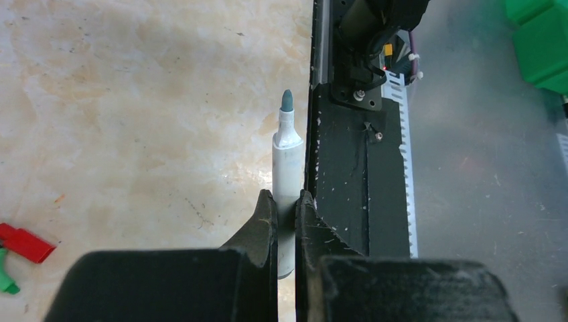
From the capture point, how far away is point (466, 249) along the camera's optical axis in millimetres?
344

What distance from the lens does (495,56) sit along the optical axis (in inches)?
19.90

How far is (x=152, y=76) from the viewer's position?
262 mm

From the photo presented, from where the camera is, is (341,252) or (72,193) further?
(72,193)

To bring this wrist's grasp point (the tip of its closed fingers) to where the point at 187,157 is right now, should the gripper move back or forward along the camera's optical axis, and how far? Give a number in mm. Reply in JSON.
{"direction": "forward", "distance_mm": 104}

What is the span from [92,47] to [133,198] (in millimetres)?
139

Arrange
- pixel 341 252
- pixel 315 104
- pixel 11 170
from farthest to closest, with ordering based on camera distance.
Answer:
1. pixel 315 104
2. pixel 11 170
3. pixel 341 252

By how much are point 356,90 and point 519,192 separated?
0.976 ft

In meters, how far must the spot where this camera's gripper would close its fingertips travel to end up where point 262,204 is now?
0.029

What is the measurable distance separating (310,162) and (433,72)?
0.855ft

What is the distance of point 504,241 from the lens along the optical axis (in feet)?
1.227

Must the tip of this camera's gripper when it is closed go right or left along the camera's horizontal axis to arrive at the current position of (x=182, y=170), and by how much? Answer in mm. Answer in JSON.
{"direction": "left", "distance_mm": 91}

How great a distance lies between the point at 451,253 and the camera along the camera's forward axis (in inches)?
13.11

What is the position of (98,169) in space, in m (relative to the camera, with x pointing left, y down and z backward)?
(0.149, 0.006, -0.224)

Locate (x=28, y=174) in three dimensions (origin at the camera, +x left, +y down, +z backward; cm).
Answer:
(18.8, 0.9, -20.6)

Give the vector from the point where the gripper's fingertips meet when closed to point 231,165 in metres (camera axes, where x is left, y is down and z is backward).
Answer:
(0.053, -0.015, -0.118)

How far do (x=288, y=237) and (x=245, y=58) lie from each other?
0.231 m

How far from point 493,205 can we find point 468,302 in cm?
44.2

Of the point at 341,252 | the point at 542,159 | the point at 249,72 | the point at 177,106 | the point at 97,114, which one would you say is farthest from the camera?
the point at 542,159

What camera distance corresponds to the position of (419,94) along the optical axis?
1.299ft

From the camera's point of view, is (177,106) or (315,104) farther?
(315,104)

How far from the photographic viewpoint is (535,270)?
0.379m

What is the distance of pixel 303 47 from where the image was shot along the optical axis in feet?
1.129

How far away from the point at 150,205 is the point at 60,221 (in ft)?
0.195

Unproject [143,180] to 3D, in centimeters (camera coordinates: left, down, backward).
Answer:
(11.9, 1.6, -23.4)

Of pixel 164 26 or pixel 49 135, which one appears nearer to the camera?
pixel 49 135

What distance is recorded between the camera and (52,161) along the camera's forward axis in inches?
8.42
